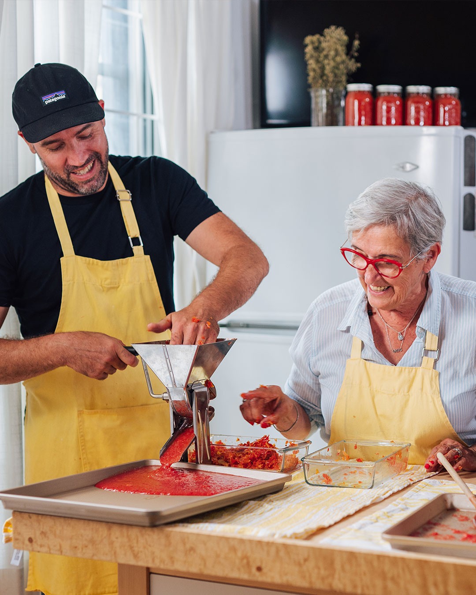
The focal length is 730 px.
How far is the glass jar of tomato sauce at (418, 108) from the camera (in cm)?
321.3
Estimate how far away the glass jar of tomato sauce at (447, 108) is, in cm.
323.0
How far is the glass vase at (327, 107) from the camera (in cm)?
329.9
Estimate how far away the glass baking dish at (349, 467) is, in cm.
141.2
